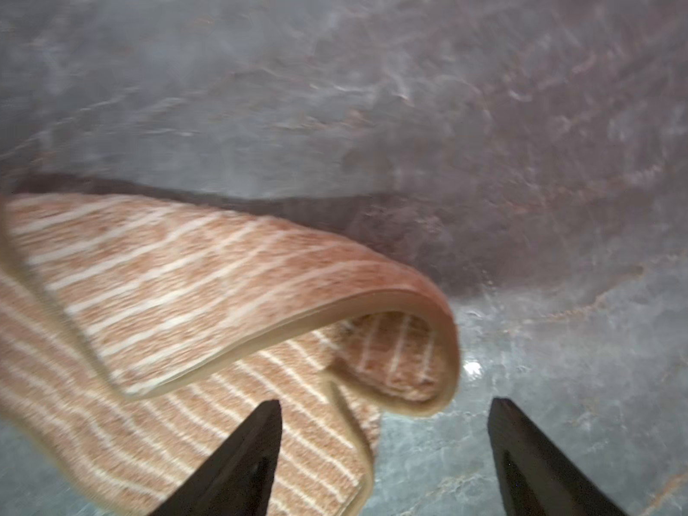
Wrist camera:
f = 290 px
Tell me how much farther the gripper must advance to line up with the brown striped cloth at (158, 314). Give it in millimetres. 68
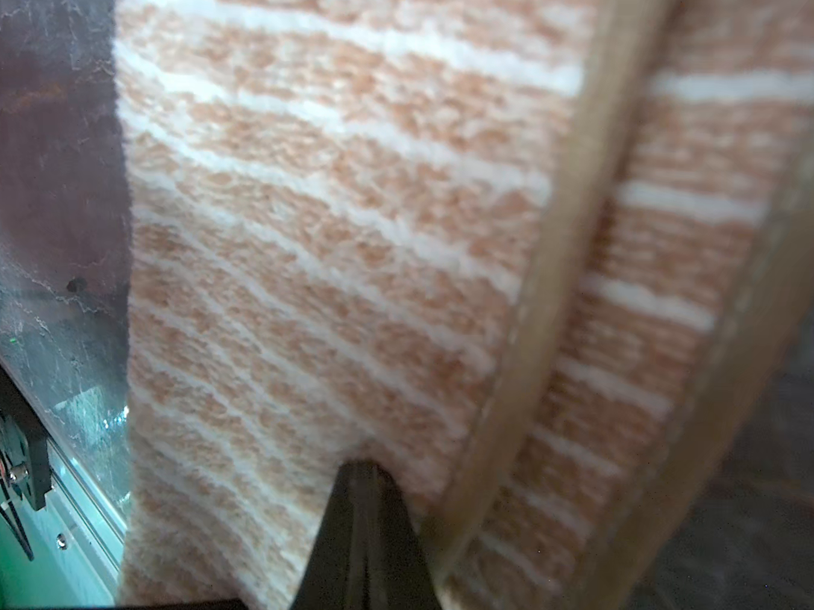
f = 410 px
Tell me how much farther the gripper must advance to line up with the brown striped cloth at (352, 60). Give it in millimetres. 14
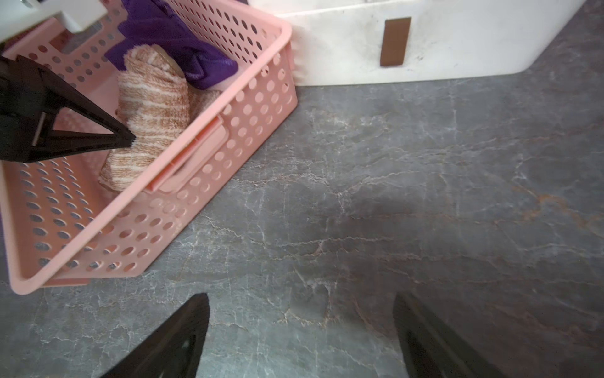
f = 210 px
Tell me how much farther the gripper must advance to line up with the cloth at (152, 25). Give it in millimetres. 302
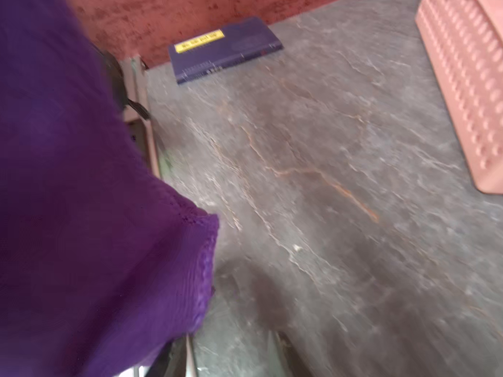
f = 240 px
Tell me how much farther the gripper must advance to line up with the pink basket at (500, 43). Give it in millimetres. 176
